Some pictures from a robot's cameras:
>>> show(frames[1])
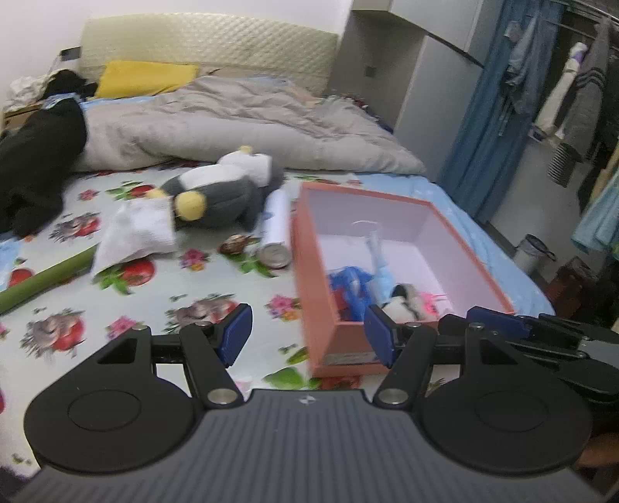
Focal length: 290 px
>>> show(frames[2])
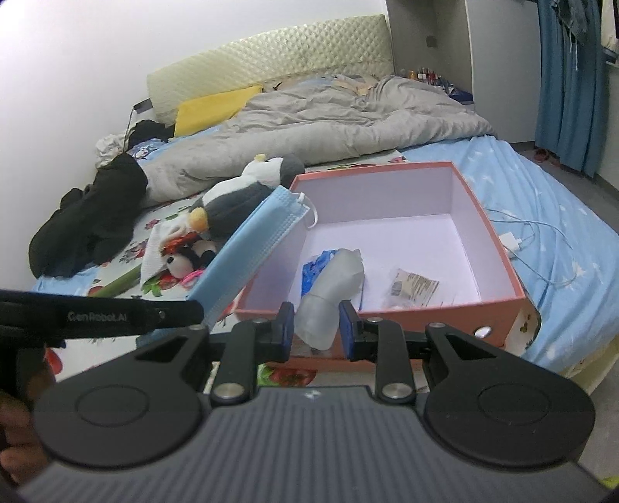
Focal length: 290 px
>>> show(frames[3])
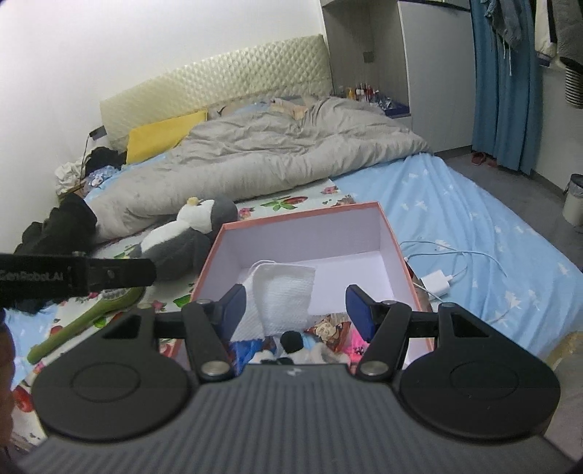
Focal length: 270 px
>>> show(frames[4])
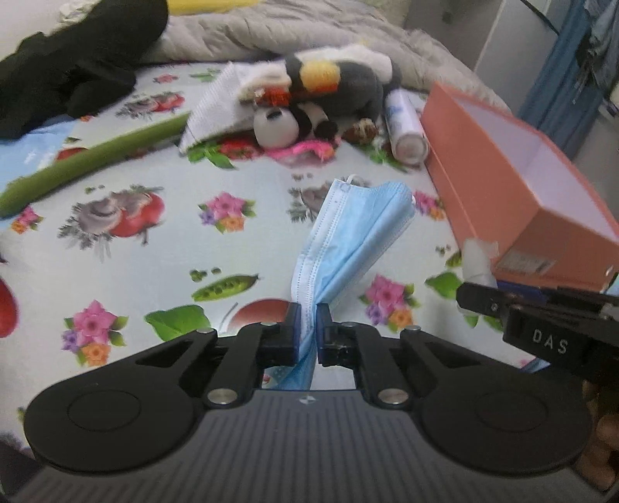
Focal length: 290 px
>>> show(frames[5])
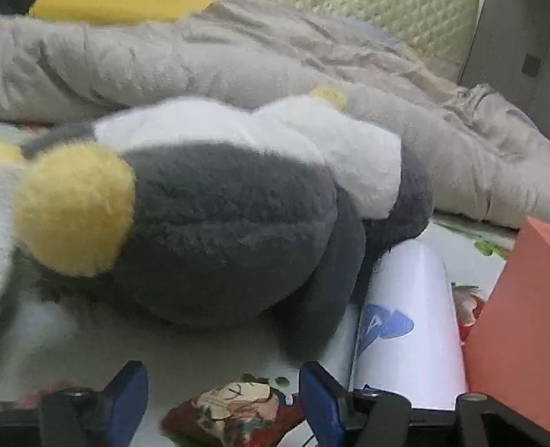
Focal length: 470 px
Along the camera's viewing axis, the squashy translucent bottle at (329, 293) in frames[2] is 0.152 m out.
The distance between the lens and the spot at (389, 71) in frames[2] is 1.807 m.
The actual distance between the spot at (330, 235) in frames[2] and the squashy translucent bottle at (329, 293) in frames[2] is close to 0.427 m.
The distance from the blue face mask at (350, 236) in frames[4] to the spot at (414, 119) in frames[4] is 0.334 m.
